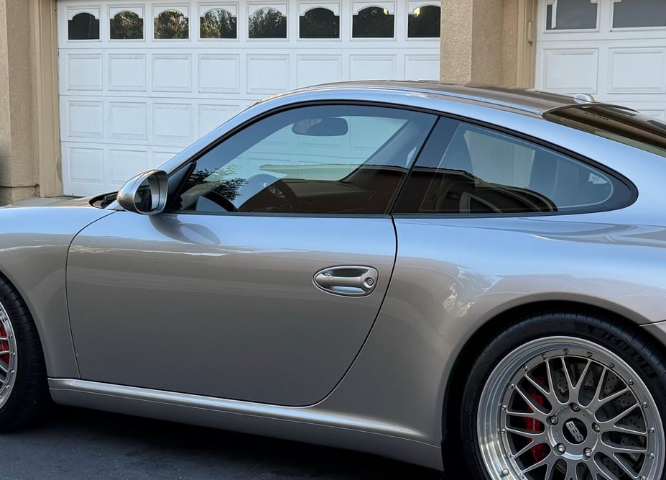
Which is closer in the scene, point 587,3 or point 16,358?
point 16,358

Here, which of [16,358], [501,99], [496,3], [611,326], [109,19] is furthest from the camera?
[109,19]

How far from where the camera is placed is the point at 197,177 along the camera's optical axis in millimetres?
3944

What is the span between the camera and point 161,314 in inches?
151

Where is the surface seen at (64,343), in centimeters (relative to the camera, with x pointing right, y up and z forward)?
(-104, -41, 416)

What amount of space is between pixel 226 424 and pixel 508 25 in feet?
23.5

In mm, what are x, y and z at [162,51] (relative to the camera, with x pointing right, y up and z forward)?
(-1988, 2223, 12332)

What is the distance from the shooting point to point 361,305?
3363mm

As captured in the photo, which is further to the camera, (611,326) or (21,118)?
(21,118)

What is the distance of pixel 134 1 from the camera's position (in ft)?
41.1

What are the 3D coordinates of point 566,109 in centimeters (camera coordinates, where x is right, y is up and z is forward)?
(83, 47, 355)

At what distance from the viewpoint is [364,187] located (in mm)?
3571

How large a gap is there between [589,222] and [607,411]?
1.89ft

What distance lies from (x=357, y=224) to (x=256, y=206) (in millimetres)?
477

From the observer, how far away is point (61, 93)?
1328 centimetres

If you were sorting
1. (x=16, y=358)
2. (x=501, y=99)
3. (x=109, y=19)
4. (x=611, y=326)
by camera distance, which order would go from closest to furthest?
(x=611, y=326) → (x=501, y=99) → (x=16, y=358) → (x=109, y=19)

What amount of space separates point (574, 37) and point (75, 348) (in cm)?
712

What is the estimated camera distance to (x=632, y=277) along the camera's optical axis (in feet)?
9.38

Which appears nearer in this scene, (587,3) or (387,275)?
(387,275)

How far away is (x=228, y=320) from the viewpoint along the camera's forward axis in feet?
12.0

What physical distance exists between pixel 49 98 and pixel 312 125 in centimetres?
1015

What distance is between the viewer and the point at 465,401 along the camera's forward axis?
317cm

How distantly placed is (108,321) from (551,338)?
1.80 metres
